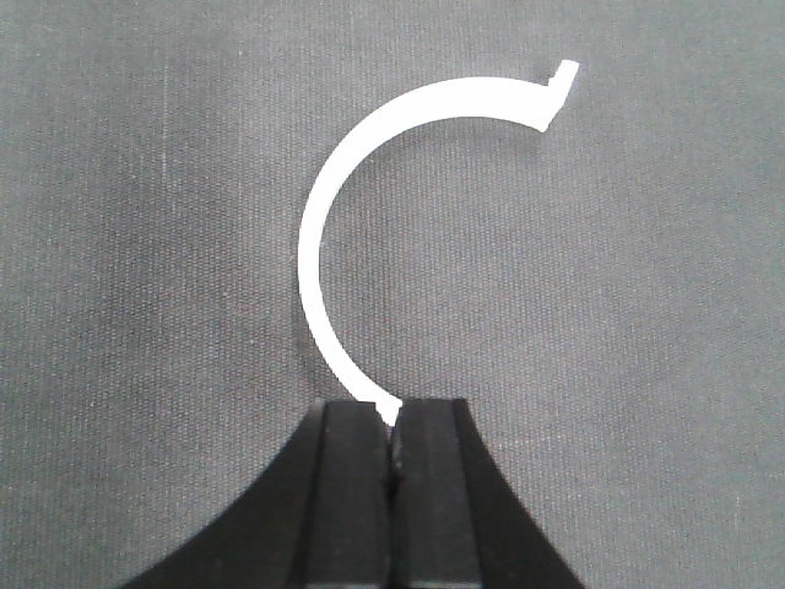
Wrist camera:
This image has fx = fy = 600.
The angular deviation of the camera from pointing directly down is 8 degrees.
